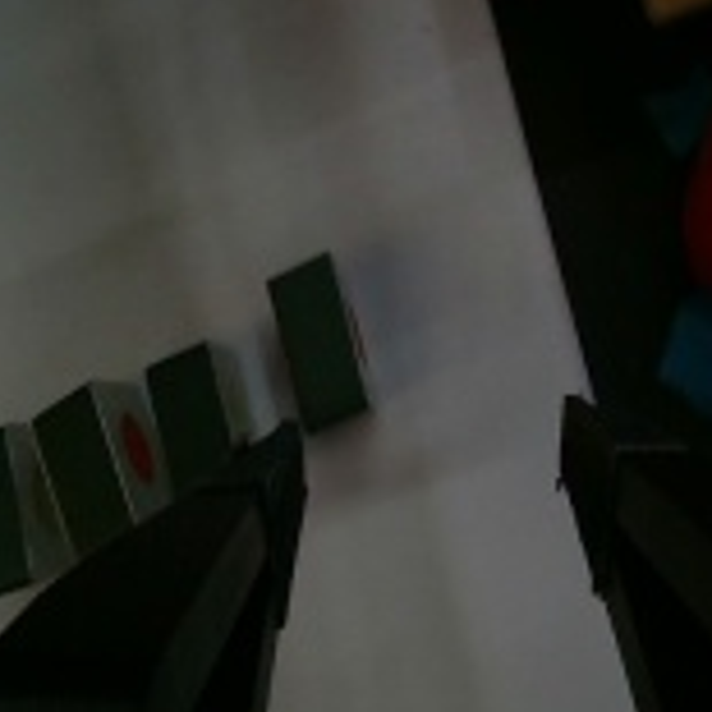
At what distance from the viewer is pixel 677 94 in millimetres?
235

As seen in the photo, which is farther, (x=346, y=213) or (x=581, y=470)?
(x=346, y=213)

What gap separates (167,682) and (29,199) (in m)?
0.202

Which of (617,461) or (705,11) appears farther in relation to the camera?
(705,11)

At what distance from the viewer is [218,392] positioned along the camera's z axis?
0.221 metres

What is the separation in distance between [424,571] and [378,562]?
1.5cm

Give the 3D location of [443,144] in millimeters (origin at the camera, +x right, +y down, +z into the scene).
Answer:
(29, -53, 240)

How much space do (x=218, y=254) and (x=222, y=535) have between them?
15.3 centimetres

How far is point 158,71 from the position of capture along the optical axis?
9.65 inches

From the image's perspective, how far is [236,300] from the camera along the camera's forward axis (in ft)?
0.792

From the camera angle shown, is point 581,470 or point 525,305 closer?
point 581,470

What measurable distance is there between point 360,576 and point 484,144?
11.5 centimetres

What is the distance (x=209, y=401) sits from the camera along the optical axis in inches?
8.70

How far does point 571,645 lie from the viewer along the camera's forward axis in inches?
9.24

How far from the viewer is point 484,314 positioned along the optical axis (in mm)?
238

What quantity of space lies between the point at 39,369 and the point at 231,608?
17.1cm

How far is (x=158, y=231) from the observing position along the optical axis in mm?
243

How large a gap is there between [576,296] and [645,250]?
2.6 cm

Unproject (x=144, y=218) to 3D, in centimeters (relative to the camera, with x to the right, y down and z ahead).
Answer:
(-7.0, -3.4, 24.4)

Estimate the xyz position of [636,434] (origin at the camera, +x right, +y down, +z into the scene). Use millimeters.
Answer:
(47, 10, 118)

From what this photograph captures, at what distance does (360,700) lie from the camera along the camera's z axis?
0.237 metres
